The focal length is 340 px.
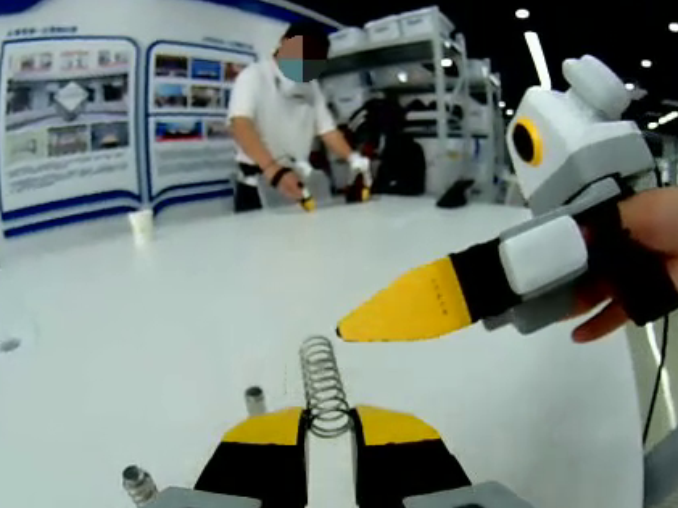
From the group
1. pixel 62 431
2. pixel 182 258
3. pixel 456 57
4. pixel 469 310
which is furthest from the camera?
pixel 456 57

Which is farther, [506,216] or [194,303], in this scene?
[506,216]

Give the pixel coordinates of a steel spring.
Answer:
[322, 389]

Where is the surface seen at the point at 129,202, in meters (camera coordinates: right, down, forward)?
(-1.345, -0.329, 1.890)

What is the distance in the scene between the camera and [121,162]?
70.33 inches

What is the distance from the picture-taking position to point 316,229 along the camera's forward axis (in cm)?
92.7

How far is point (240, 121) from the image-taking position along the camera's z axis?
4.235 ft

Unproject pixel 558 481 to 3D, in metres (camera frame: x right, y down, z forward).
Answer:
(0.145, 0.148, 0.151)

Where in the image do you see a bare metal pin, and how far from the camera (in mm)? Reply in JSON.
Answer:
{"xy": [253, 399], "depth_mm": 182}

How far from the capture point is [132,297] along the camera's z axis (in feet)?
1.52

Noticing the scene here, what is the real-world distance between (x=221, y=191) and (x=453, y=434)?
2.52 m

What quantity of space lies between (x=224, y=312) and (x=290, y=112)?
1247 mm

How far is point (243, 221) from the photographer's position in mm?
1085

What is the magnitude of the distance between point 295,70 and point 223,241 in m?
0.91

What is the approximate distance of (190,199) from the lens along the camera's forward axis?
7.405 ft

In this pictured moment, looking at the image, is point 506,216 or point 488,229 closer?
point 488,229

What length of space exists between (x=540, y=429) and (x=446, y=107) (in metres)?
2.13

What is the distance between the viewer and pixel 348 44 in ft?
7.50

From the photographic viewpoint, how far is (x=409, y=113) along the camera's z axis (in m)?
2.13
